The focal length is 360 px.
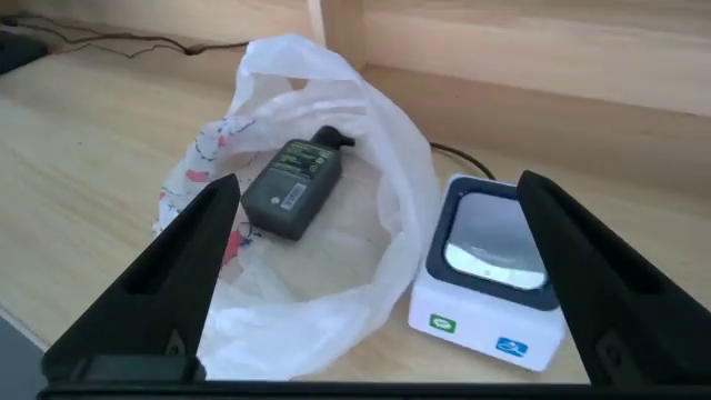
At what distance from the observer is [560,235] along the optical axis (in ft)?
0.311

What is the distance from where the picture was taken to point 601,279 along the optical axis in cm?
7.8

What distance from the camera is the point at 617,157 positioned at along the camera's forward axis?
37.6 centimetres

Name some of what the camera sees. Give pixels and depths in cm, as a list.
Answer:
- bottle [291,187]: 34.1 cm
- bag [322,322]: 19.1 cm
- scanner [490,272]: 23.7 cm

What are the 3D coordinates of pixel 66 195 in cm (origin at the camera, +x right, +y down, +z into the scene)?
(-35.1, -0.4, 43.6)

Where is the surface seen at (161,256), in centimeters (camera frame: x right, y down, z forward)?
(-4.5, 1.4, 8.5)

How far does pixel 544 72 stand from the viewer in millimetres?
438

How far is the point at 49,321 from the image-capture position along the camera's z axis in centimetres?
32.5

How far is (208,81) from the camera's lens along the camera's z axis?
594mm

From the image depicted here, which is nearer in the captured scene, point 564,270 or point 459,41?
point 564,270

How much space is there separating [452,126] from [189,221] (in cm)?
39.1

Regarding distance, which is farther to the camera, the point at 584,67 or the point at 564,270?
the point at 584,67

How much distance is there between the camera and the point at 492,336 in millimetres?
236

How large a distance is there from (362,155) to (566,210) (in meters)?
0.307

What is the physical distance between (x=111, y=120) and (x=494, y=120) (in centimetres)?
54.7

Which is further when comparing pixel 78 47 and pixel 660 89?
pixel 78 47

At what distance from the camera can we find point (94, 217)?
0.406 m

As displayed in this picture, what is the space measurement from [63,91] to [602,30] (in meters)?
0.810
